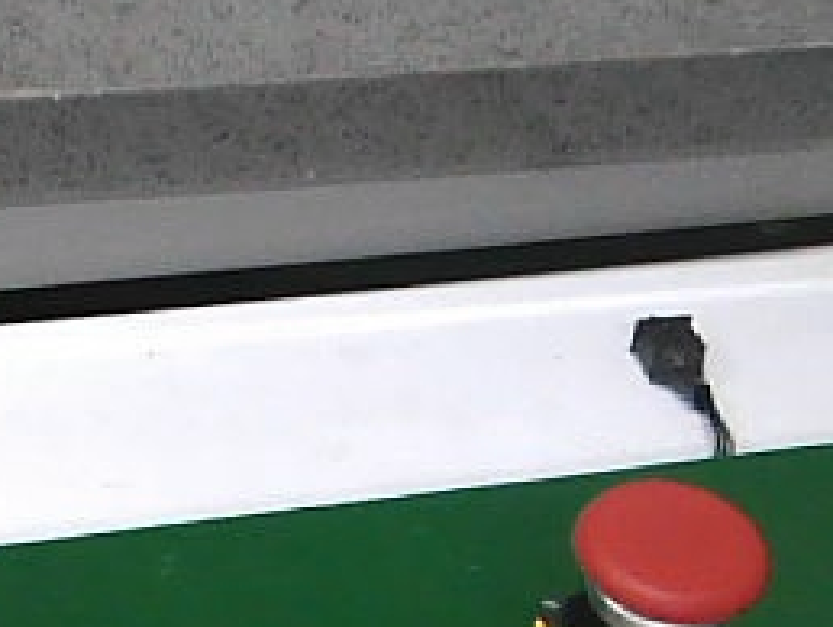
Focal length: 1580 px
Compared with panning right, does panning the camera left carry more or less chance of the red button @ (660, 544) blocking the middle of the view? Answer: less
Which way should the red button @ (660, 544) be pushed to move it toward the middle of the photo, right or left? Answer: left
